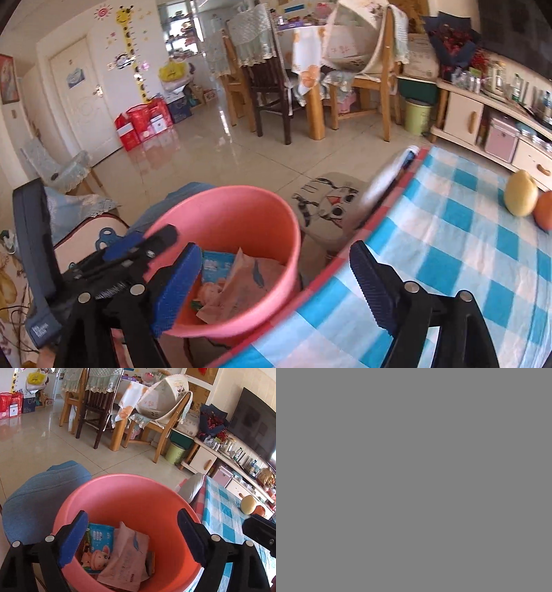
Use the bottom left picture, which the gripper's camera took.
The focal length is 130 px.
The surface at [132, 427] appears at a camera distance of 55 in.
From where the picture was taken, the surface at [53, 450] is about 42 in away.
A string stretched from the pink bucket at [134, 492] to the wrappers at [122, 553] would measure 5 in.
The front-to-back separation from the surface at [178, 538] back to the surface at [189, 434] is 49 in.
